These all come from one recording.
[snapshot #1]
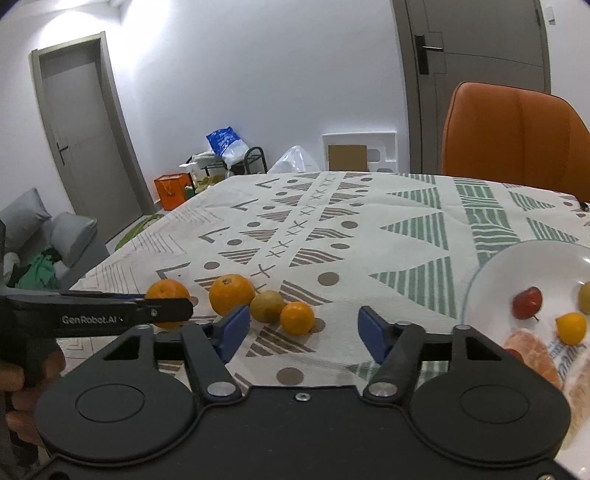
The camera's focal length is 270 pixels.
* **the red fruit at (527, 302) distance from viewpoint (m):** 0.146
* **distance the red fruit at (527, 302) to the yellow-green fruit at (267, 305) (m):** 0.200
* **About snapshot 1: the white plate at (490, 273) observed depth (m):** 0.167
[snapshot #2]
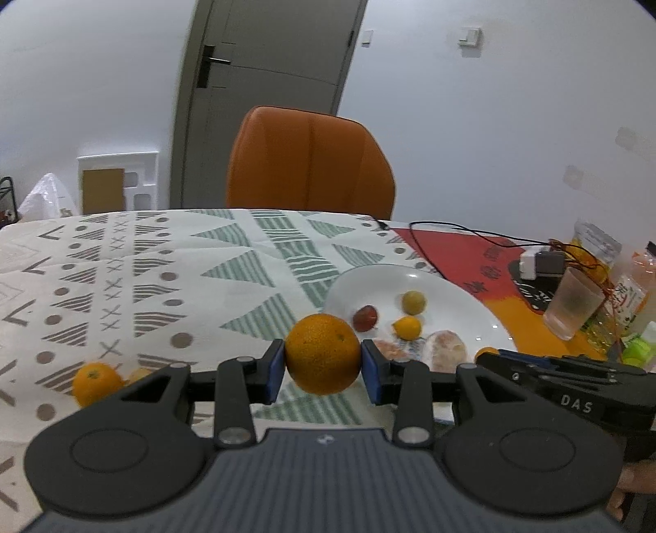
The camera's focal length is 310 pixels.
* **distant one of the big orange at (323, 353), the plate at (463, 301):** plate
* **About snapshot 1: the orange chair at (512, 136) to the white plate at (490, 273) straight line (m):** 0.568
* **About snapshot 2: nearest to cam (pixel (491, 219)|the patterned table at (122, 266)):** patterned table at (122, 266)
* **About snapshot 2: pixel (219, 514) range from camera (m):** 0.037
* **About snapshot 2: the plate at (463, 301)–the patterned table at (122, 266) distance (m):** 0.397
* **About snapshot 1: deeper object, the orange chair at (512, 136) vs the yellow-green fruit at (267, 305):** orange chair
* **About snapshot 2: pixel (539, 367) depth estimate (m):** 0.163
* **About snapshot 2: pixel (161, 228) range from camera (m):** 0.373
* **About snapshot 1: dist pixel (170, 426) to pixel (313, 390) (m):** 0.033
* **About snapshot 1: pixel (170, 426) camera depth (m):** 0.041
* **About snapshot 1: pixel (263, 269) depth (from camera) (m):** 0.266
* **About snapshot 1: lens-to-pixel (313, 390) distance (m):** 0.058
